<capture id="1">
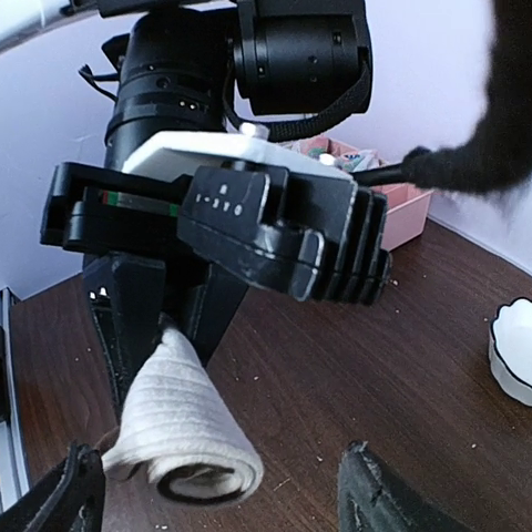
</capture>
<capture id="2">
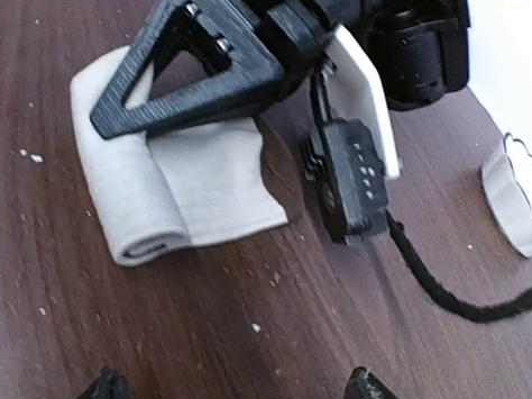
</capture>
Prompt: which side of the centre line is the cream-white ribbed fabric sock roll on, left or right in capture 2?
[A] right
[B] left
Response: [B]

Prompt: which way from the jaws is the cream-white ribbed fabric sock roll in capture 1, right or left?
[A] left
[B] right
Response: [A]

